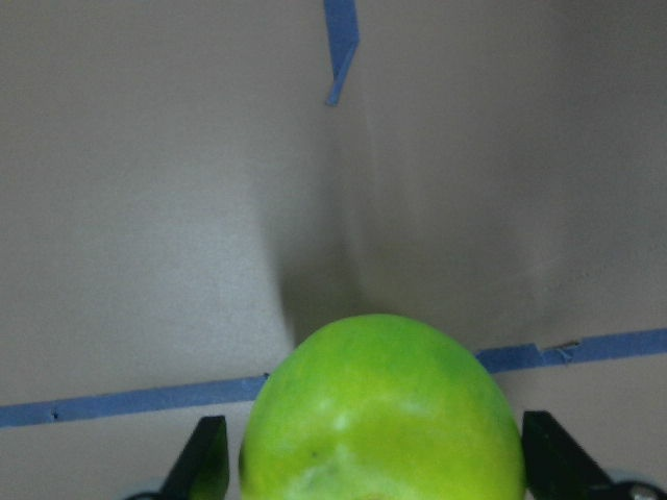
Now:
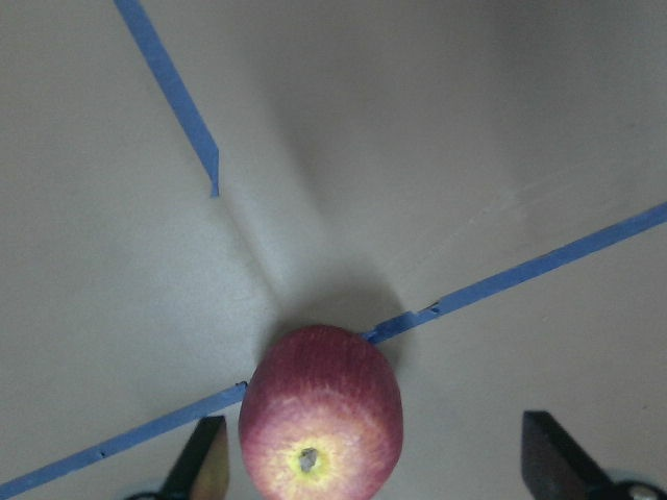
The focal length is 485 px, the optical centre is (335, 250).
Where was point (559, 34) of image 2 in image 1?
out of view
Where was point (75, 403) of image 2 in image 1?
[47, 340]
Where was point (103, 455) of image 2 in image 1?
[56, 418]
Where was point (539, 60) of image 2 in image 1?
out of view
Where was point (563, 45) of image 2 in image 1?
out of view
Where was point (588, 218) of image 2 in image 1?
out of view
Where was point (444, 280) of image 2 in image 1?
[566, 320]
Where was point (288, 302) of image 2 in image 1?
[360, 289]
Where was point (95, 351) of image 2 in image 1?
[96, 280]
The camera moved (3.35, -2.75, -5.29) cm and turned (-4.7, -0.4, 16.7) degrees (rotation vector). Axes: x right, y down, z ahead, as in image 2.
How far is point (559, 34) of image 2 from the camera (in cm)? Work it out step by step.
Match in image 1: out of view, so can't triangulate
Depth ≈ 18.9 cm
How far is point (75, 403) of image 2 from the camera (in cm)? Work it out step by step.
Match in image 1: (47, 340)
Lens distortion: small
With the camera's turn undone = (47, 340) rotated by (4.7, 0.4, -16.7) degrees = (88, 376)
Parallax in y = 376 - 403 = -27 px
Pixels from centre = 376 - 250 = 126 px
Depth = (focal length · move down - pixels from centre · move ahead) / parallax = (485 · (-2.75) - 126 · (-5.29)) / (-27) = (-1333.75 - (-666.54)) / (-27) = -667.21 / (-27) = 24.7 cm
